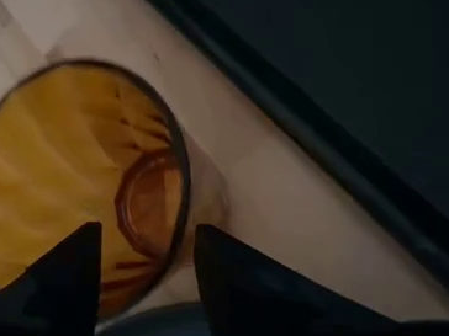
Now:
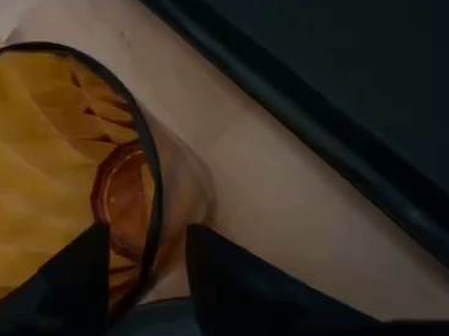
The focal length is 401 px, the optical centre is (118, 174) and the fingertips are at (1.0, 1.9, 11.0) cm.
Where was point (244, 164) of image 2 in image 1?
[262, 181]
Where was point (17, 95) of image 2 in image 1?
[67, 104]
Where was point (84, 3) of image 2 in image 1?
[122, 25]
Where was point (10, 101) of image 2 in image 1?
[60, 109]
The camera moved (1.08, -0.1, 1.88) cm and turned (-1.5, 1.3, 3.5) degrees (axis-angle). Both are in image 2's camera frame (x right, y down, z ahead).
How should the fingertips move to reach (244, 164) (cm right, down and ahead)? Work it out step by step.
In image 1: (262, 181)
Lens distortion: small
Corrected for the turn = (262, 181) rotated by (1.5, -1.3, -3.5) degrees = (252, 162)
Parallax in x = 252 - 244 = 8 px, too small to triangulate
Depth ≈ 18.9 cm
Right of the camera = (x - centre x) * depth / focal length = (244 - 118) * 18.9 / 401 = 5.9 cm
Down from the camera = (y - centre y) * depth / focal length = (164 - 174) * 18.9 / 401 = -0.5 cm
From the fingertips = (right, down, depth) - fingertips = (5.9, -0.5, 18.9) - (1.0, 1.9, 11.0) = (4.9, -2.4, 7.9) cm
Between the fingers? no
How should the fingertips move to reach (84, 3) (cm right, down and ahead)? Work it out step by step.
In image 1: (122, 25)
Lens distortion: small
Corrected for the turn = (122, 25) rotated by (1.5, -1.3, -3.5) degrees = (103, 13)
Parallax in x = 103 - 84 = 19 px
Pixels from centre = 103 - 118 = -15 px
Depth = (focal length * move right - pixels from centre * move ahead) / parallax = (401 * 1.08 - (-15) * 1.88) / 19 = (433.08 - (-28.2)) / 19 = 461.28 / 19 = 24.3 cm
Right of the camera = (x - centre x) * depth / focal length = (84 - 118) * 24.3 / 401 = -2.1 cm
Down from the camera = (y - centre y) * depth / focal length = (3 - 174) * 24.3 / 401 = -10.4 cm
From the fingertips = (right, down, depth) - fingertips = (-2.1, -10.4, 24.3) - (1.0, 1.9, 11.0) = (-3.1, -12.3, 13.3) cm
Between the fingers? no
